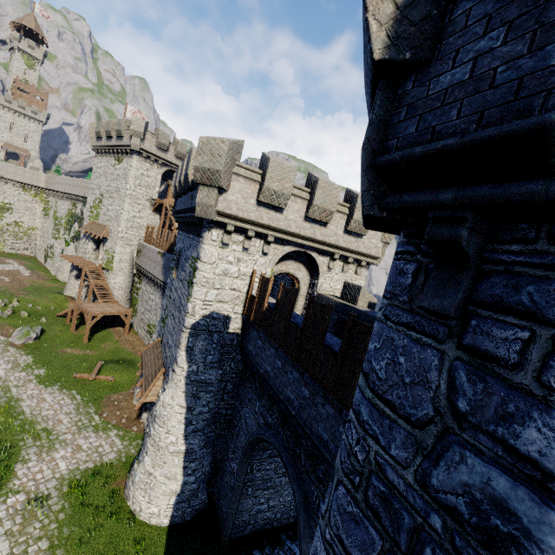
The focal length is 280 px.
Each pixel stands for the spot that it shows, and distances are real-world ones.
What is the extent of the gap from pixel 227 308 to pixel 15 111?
97.1m

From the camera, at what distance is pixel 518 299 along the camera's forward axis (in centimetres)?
203

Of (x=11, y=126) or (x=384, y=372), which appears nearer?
(x=384, y=372)

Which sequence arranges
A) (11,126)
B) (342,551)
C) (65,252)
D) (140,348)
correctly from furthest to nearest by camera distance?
(11,126) > (65,252) > (140,348) > (342,551)

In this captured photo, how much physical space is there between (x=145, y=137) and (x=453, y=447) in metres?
37.2

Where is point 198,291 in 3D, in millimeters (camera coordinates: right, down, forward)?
(-3552, 641, 12422)

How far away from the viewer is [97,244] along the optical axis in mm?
36094

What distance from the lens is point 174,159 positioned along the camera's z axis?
34531mm

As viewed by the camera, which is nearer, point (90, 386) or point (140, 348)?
point (90, 386)

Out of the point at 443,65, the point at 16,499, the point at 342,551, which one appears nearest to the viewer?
the point at 443,65

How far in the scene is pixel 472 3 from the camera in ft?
7.28

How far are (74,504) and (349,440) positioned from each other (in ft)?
52.9

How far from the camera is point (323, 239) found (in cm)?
1405

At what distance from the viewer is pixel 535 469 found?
179cm

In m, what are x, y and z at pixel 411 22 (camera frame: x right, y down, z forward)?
(1.21, -2.30, 2.50)

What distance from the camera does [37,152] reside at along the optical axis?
76500mm

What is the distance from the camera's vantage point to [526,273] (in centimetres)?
201

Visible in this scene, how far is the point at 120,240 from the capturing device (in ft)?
105

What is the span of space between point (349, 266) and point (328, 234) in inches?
106

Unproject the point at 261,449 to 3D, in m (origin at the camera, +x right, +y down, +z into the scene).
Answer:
(-0.72, 7.71, 12.43)

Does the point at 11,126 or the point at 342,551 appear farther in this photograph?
the point at 11,126

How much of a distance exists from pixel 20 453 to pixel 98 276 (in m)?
21.4

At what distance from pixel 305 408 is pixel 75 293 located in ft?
131
